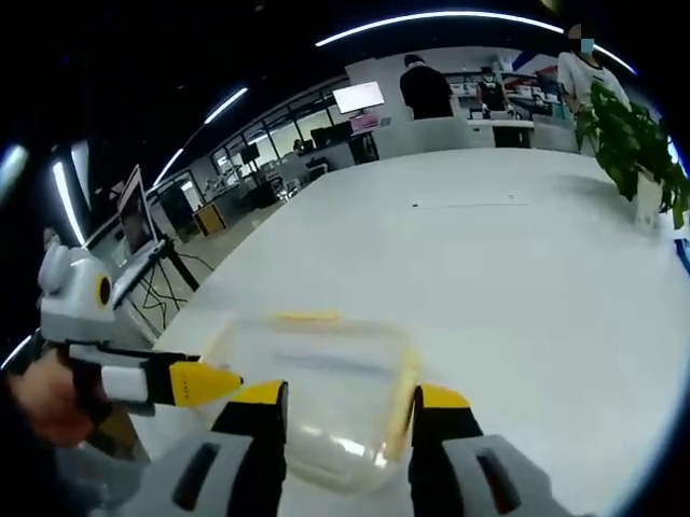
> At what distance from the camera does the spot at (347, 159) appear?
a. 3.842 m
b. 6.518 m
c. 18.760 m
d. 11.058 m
a. 3.842 m
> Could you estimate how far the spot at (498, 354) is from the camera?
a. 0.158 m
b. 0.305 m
a. 0.158 m
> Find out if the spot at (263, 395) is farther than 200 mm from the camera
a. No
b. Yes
a. No
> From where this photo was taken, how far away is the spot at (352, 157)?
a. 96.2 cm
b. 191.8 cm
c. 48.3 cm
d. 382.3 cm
d. 382.3 cm
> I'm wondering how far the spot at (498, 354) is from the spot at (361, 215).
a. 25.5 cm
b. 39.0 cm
b. 39.0 cm
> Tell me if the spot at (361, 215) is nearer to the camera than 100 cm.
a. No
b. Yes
b. Yes
